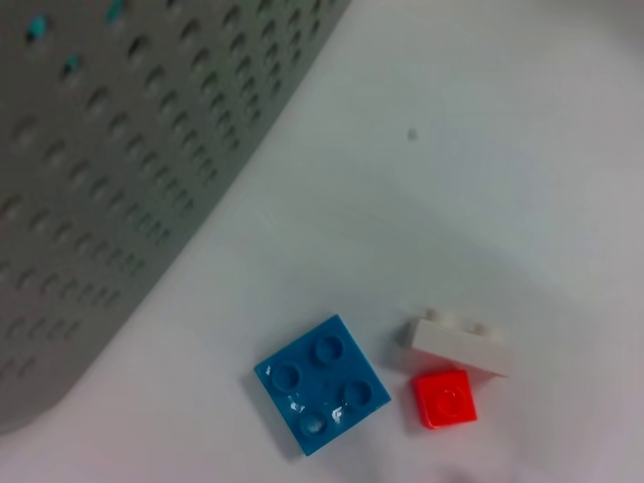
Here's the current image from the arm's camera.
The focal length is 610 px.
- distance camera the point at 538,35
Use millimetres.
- 214 millimetres
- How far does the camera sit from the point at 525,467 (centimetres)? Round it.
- 19 centimetres
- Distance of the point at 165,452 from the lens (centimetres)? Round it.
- 19 centimetres
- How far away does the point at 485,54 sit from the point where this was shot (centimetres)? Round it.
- 21 centimetres
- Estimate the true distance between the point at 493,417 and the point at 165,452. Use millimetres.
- 103 millimetres
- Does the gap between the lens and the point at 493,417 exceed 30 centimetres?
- no
